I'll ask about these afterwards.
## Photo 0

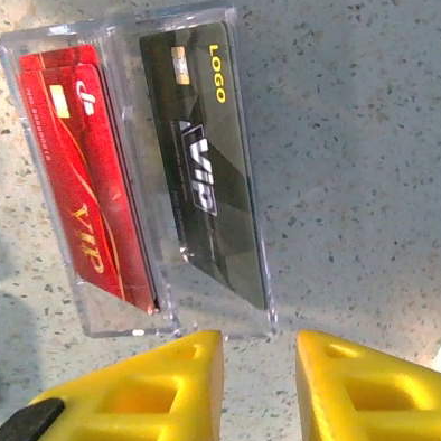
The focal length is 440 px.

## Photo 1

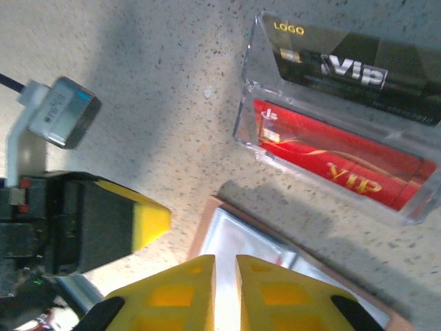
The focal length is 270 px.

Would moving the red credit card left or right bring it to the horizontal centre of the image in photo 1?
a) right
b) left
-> b
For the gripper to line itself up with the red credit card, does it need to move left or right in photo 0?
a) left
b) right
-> a
